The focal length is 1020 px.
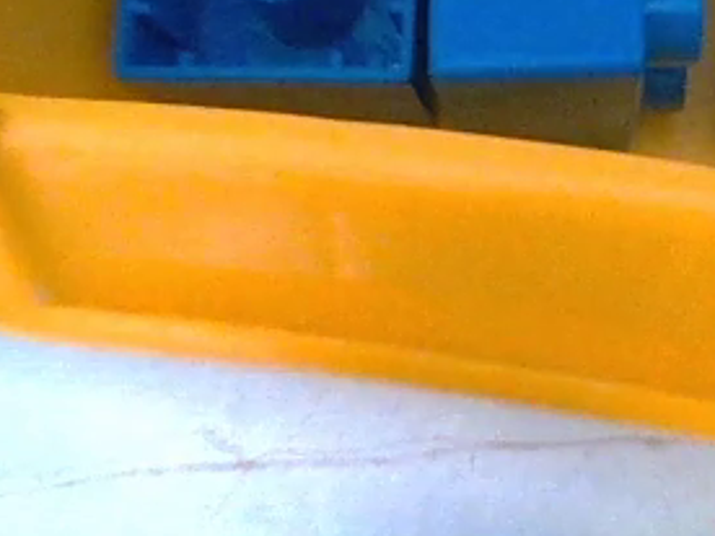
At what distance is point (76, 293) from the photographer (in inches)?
3.83

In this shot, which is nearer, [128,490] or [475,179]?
[475,179]

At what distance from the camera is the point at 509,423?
0.12 meters

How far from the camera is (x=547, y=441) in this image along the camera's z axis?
0.387 ft

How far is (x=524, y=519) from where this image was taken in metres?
0.12

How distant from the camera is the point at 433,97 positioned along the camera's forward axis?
0.342ft

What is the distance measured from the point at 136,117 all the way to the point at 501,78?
3.2 cm

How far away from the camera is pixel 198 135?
0.267 feet

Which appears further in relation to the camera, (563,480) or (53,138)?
(563,480)

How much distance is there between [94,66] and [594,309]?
0.187 ft

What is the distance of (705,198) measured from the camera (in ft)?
0.23

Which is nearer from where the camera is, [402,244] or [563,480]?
[402,244]

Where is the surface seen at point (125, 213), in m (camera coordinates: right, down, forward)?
(-0.020, -0.005, 0.088)

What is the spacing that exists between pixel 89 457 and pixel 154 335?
0.140 feet

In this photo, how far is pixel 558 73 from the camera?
89 millimetres

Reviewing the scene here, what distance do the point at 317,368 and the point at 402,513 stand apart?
3.7 cm

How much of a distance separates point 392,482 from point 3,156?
60 millimetres

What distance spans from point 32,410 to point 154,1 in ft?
0.19

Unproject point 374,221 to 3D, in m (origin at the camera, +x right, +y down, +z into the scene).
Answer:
(0.001, -0.004, 0.082)

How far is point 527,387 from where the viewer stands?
0.09 metres

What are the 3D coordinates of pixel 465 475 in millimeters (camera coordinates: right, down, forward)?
(13, 24, 120)
